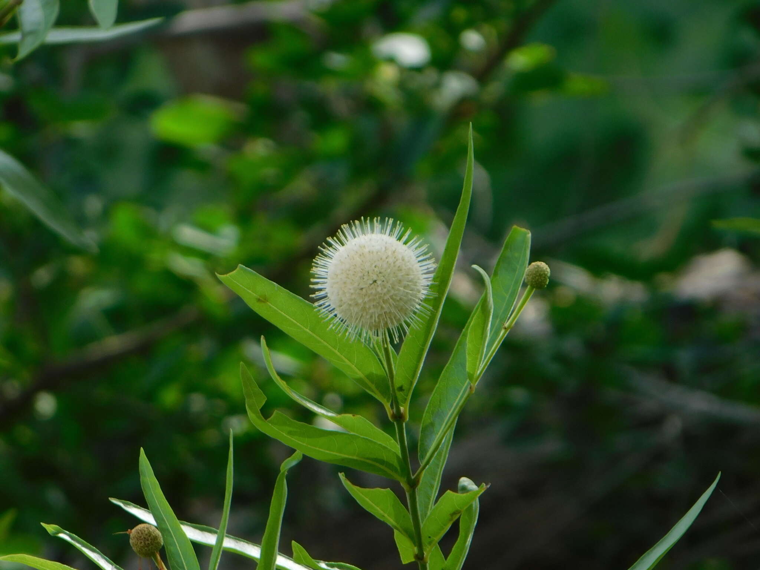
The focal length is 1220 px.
how about the green lanceolate leaf at (438, 295), is it farther than 10 centimetres from the camera
=> yes
what's the real distance the green lanceolate leaf at (438, 295) to the green stem at (475, 382)
Tell me briefly.
=> Best guess: 2.6 centimetres.
Distance of the green stem at (475, 382) from the lens? Tell me briefly.
=> Around 31.2 centimetres.
What's the range from the camera to the spiky flower ball at (372, 279)? Tell me briefly.
=> That's 33.7 centimetres.
Depth of the spot at pixel (16, 180) from the viewer? Tell me briefly.
=> About 38.8 centimetres from the camera.
Please tell me the depth of the spot at pixel (357, 439) as seen from the camera. Tell me briefly.
=> Its depth is about 31.5 centimetres.
